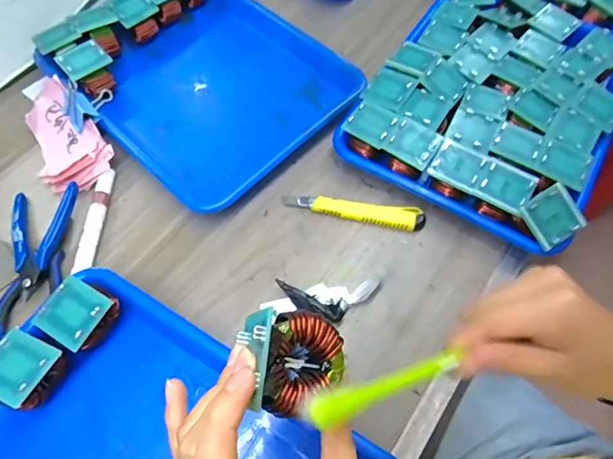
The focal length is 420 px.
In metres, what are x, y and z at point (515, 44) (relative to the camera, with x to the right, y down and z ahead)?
(0.243, -0.215, 0.479)

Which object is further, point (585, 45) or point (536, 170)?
point (585, 45)

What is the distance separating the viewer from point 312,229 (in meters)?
0.418

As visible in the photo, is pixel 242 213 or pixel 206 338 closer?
pixel 206 338

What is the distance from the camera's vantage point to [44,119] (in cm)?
47.4

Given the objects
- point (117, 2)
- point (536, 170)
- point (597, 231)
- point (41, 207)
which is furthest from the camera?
point (597, 231)

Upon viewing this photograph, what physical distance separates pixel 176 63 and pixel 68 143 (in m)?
0.176

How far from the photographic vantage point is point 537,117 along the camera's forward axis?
423 mm

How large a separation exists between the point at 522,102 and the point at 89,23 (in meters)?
0.492

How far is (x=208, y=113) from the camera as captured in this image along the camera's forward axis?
1.733ft

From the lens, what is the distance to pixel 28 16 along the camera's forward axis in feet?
1.621

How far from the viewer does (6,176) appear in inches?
18.25

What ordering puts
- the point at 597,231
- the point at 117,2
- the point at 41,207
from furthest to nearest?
the point at 597,231
the point at 117,2
the point at 41,207

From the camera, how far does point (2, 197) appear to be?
0.450 metres

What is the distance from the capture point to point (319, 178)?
445 mm

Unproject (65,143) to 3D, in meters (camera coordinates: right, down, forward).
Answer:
(-0.256, -0.092, 0.459)

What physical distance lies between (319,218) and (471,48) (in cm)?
26.3

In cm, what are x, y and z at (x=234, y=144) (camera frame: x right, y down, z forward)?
(-8.3, -9.8, 48.9)

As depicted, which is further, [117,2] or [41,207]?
[117,2]

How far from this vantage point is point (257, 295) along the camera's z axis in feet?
1.284

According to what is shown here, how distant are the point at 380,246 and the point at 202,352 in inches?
7.39

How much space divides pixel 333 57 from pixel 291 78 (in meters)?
0.057

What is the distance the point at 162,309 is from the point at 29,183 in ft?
0.767
